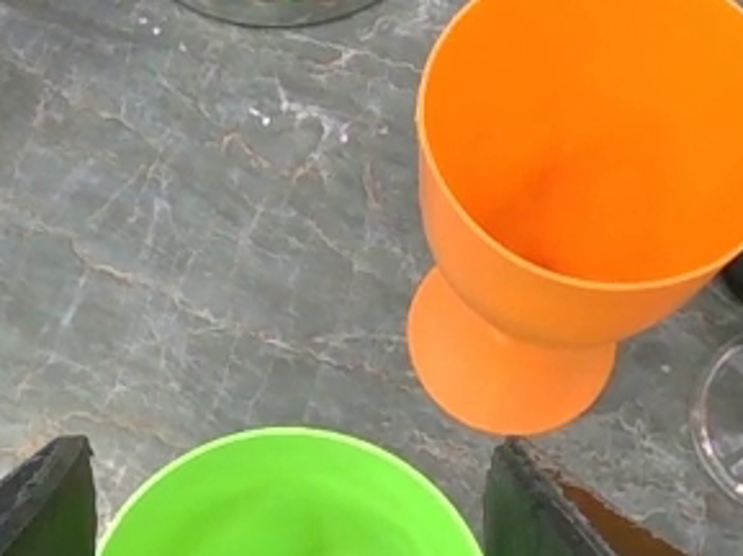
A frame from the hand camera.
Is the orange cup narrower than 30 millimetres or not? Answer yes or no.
no
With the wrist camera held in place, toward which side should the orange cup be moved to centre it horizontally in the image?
left
